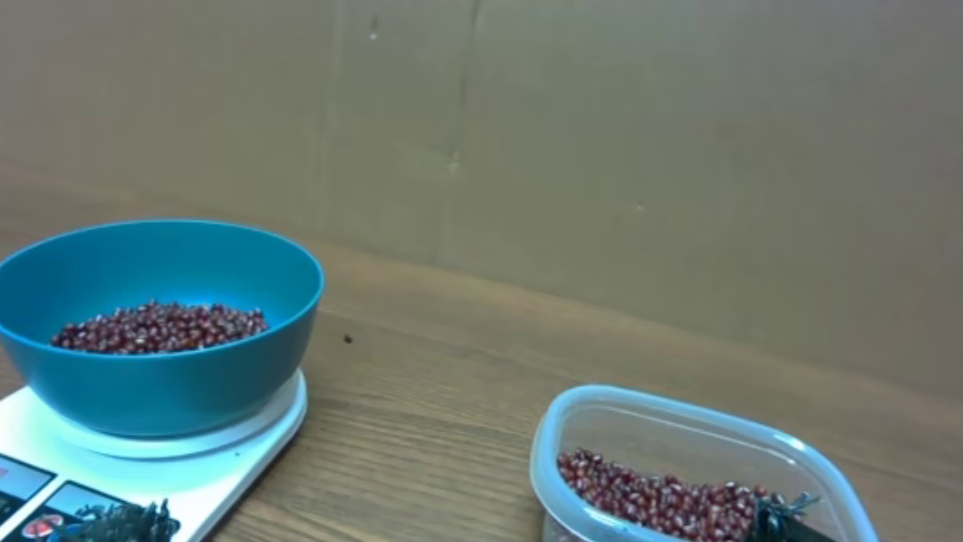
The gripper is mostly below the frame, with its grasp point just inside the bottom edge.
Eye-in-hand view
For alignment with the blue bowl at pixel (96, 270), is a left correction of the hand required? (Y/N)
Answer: Y
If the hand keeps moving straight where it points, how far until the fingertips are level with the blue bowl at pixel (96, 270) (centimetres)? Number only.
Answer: 26.7
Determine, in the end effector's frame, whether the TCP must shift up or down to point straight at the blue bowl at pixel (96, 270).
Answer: down
